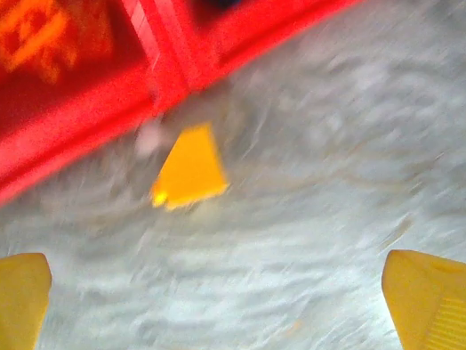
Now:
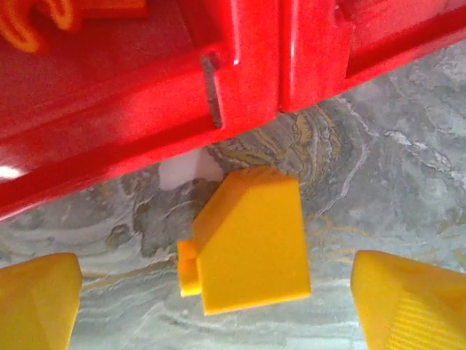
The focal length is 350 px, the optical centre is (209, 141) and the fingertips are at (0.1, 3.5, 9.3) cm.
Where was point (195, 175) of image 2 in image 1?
[159, 147]
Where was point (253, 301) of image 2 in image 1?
[194, 195]
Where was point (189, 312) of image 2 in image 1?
[171, 231]
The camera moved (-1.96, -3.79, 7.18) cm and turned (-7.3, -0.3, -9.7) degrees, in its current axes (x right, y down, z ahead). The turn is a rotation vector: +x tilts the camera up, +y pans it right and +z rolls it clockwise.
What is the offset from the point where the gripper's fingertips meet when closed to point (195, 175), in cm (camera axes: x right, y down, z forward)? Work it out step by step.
Match in image 1: (159, 147)
Lens distortion: small
Corrected for the turn = (159, 147) rotated by (7.3, 0.3, 9.7) degrees = (164, 94)
Parallax in y = 94 - 175 = -81 px
Pixels from centre = 94 - 141 = -47 px
Depth = (focal length * move down - pixels from centre * move ahead) / parallax = (350 * (-3.79) - (-47) * 7.18) / (-81) = (-1326.5 - (-337.46)) / (-81) = -989.04 / (-81) = 12.2 cm
Right of the camera = (x - centre x) * depth / focal length = (195 - 209) * 12.2 / 350 = -0.5 cm
Down from the camera = (y - centre y) * depth / focal length = (175 - 141) * 12.2 / 350 = 1.2 cm
From the fingertips = (right, down, depth) - fingertips = (-0.5, 1.2, 12.2) - (0.1, 3.5, 9.3) = (-0.6, -2.3, 2.9) cm
Would closing now pinch that exact spot? no
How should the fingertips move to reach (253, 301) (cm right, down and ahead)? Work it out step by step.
Match in image 1: (194, 195)
Lens distortion: small
Corrected for the turn = (194, 195) rotated by (7.3, 0.3, 9.7) degrees = (191, 147)
Parallax in y = 147 - 301 = -154 px
Pixels from centre = 147 - 141 = 6 px
Depth = (focal length * move down - pixels from centre * move ahead) / parallax = (350 * (-3.79) - 6 * 7.18) / (-154) = (-1326.5 - 43.08) / (-154) = -1369.58 / (-154) = 8.9 cm
Right of the camera = (x - centre x) * depth / focal length = (253 - 209) * 8.9 / 350 = 1.1 cm
Down from the camera = (y - centre y) * depth / focal length = (301 - 141) * 8.9 / 350 = 4.1 cm
From the fingertips = (right, down, depth) - fingertips = (1.1, 4.1, 8.9) - (0.1, 3.5, 9.3) = (1.0, 0.6, -0.4) cm
Would closing now pinch that exact spot? yes
